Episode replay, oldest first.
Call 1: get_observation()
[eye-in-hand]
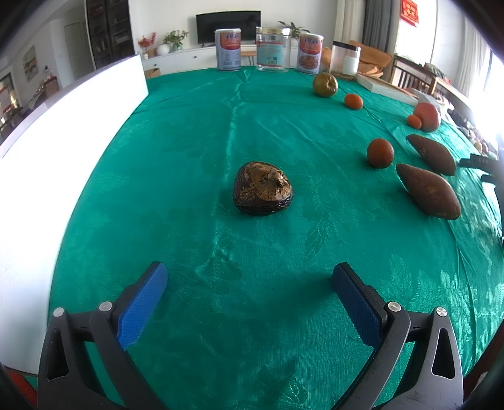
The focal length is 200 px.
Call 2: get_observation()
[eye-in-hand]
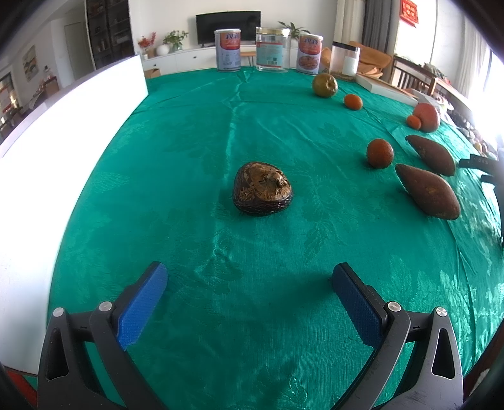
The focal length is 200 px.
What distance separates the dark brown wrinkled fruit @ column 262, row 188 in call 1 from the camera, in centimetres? 12.5 cm
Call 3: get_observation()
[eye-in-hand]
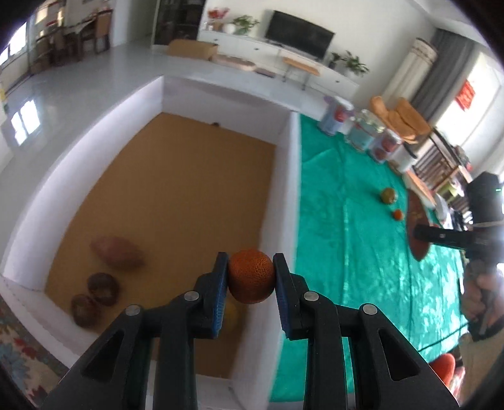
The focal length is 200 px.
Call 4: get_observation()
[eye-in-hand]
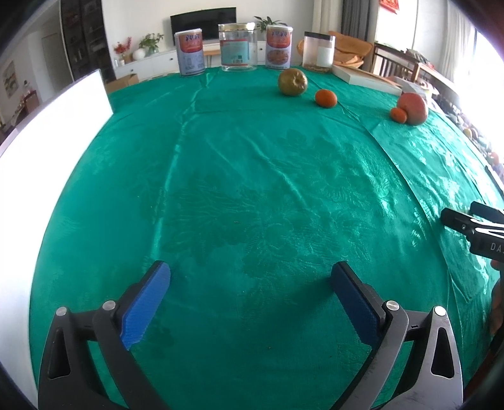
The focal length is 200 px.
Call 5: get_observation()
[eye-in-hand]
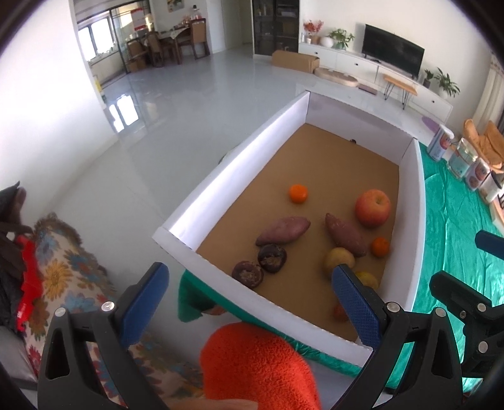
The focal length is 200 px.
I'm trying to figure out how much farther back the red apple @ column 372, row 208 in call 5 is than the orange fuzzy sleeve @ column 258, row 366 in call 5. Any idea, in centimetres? 10.5 cm
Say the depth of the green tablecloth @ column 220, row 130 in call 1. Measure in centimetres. 21.1 cm
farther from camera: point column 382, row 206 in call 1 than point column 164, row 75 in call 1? nope
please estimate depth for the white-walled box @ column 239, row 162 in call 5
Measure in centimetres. 29.7 cm
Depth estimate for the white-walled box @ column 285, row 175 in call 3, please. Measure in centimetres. 25.8 cm
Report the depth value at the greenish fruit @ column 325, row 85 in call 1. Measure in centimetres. 28.1 cm
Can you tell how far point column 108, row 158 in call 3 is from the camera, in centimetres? 27.2 cm
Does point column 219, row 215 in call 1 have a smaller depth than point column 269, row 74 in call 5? yep
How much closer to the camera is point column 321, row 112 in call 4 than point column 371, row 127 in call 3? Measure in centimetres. 23.6 cm
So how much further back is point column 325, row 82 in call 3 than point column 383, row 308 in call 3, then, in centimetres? 194.4 cm
